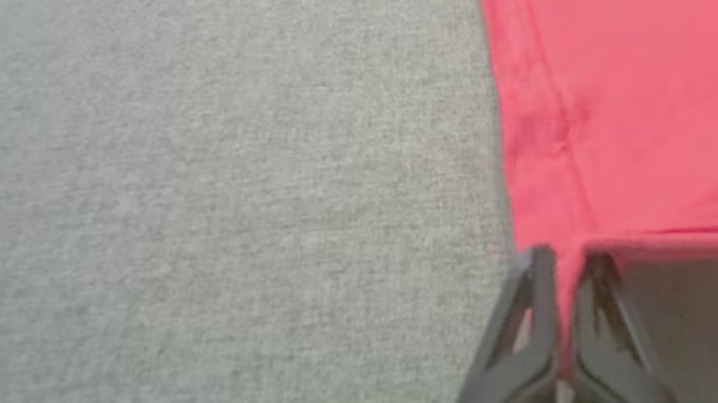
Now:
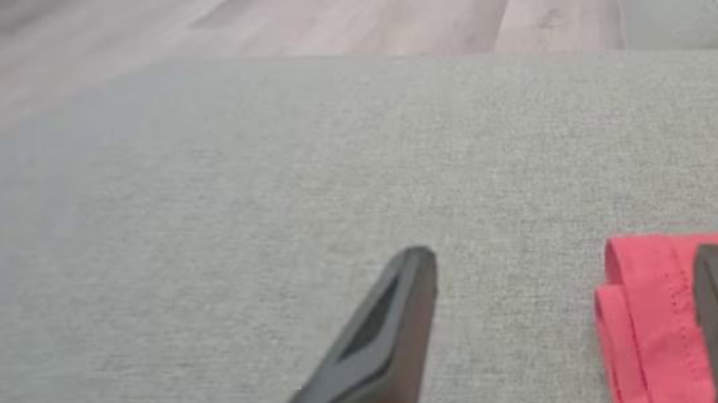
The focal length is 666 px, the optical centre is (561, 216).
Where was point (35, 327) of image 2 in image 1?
out of view
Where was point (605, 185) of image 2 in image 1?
out of view
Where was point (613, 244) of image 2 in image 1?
moved
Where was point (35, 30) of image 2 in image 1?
out of view
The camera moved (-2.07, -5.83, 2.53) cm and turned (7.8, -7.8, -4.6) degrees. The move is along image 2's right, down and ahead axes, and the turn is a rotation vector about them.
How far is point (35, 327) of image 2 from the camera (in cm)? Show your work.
In image 1: out of view, so can't triangulate
Estimated depth ~ 20.2 cm
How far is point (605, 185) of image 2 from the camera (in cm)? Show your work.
In image 1: out of view, so can't triangulate
Estimated depth ~ 25.0 cm
